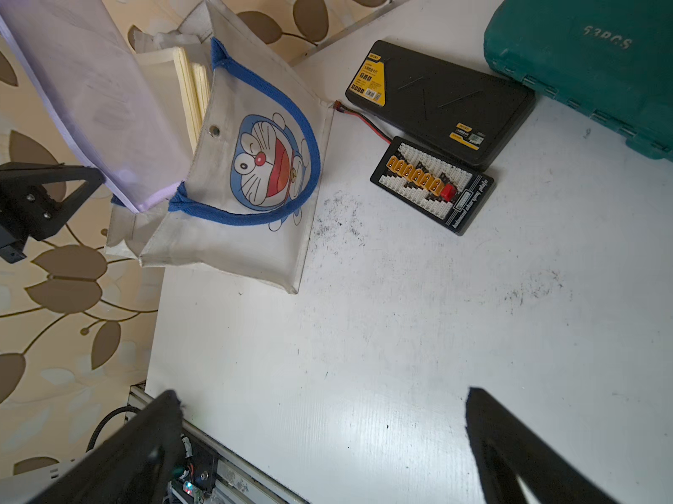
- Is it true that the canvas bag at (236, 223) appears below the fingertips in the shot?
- No.
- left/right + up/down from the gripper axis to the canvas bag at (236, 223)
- It's 10 centimetres left and 4 centimetres down.
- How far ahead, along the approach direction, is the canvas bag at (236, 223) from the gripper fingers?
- Around 25 centimetres to go.
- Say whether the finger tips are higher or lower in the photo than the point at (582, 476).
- The finger tips are higher in the photo.
